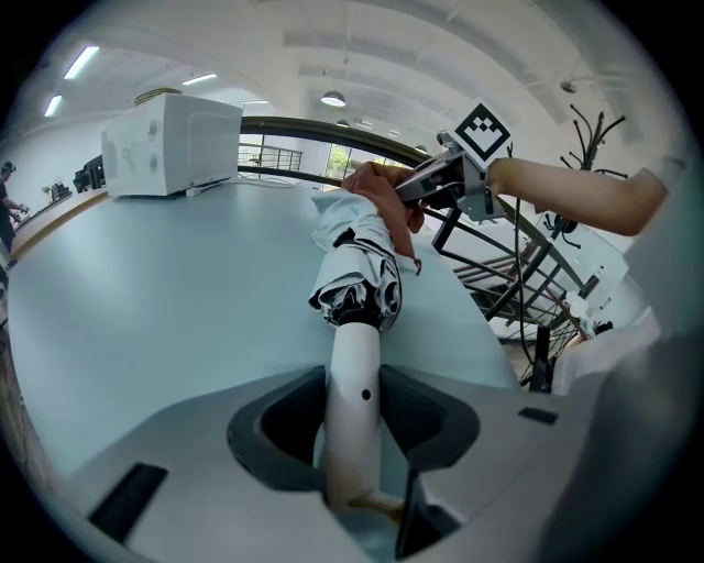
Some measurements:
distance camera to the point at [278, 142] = 4083 mm
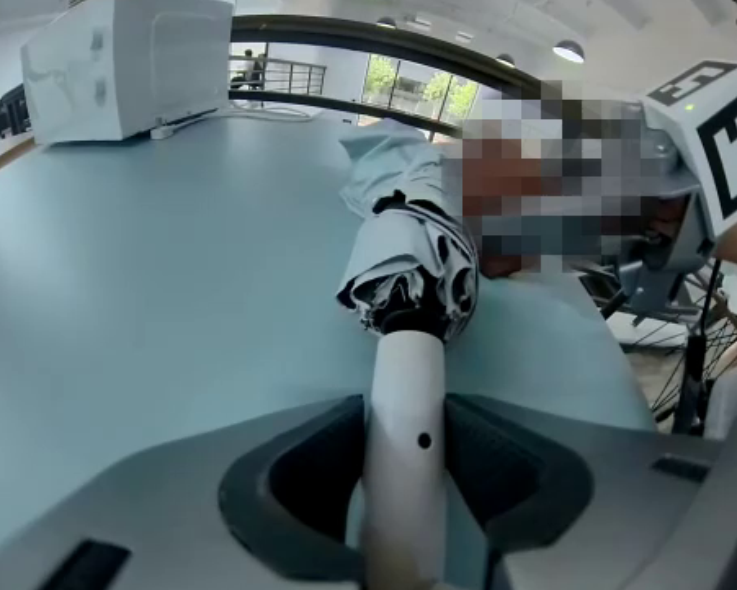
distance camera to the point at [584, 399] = 125 mm
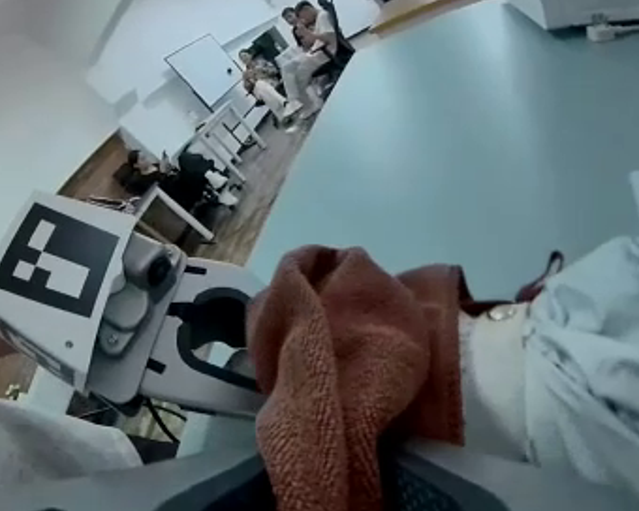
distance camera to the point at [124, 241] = 144 mm
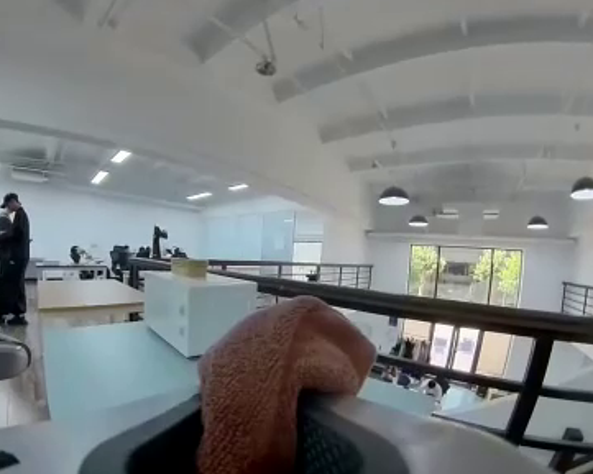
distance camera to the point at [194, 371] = 646 mm
